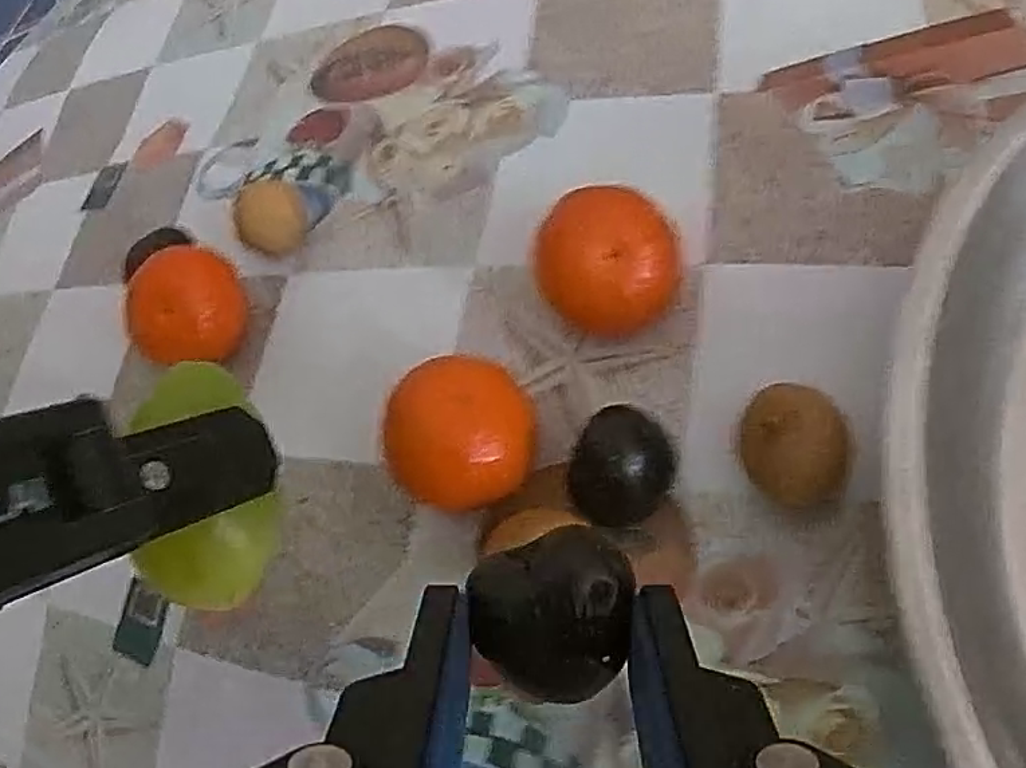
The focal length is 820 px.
Which side of the dark plum needs a block so the small brown fruit at 795,441 can't slide sideways into it, right or left, from the camera's view?
=> right
Which of the dark plum or the small brown fruit at 795,441 could be slid left, as the camera sees it, without getting any closer to the other?
=> the dark plum
